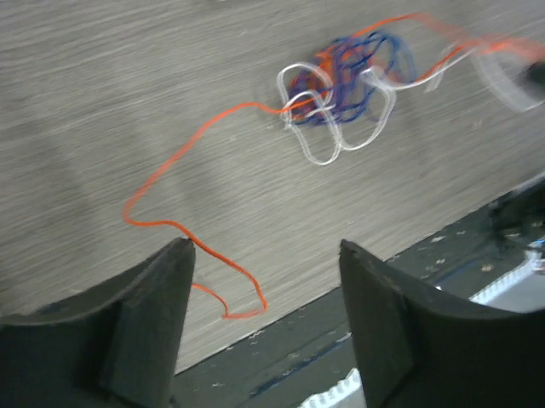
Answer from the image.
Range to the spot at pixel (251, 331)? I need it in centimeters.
Approx. 31.2 cm.
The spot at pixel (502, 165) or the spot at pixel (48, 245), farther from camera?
The spot at pixel (502, 165).
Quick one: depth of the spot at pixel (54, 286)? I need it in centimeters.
Approx. 24.7 cm.
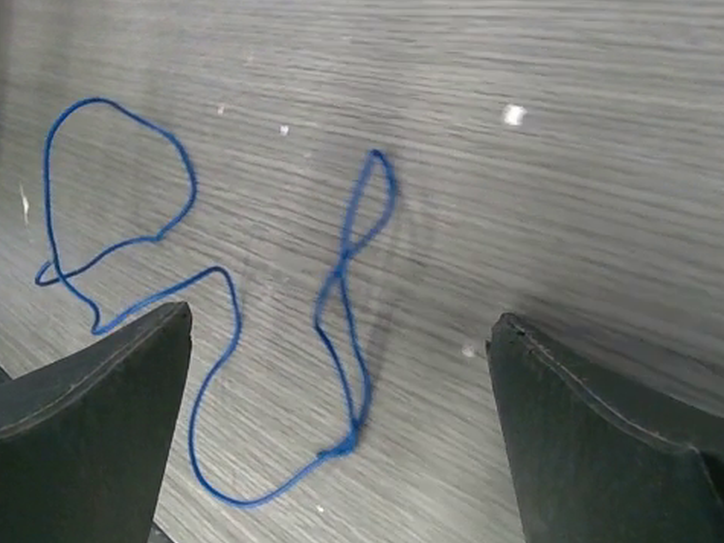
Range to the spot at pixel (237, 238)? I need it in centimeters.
Approx. 21.4 cm.
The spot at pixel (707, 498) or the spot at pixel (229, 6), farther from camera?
The spot at pixel (229, 6).
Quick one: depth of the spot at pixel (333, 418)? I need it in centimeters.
Approx. 18.9 cm.
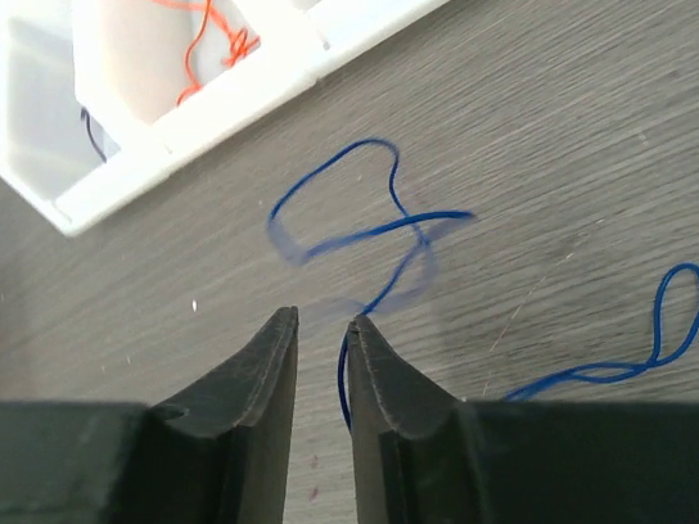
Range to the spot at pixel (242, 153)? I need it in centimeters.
Approx. 31.2 cm.
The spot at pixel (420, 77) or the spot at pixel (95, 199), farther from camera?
The spot at pixel (95, 199).
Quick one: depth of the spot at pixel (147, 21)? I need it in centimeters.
Approx. 31.7 cm.
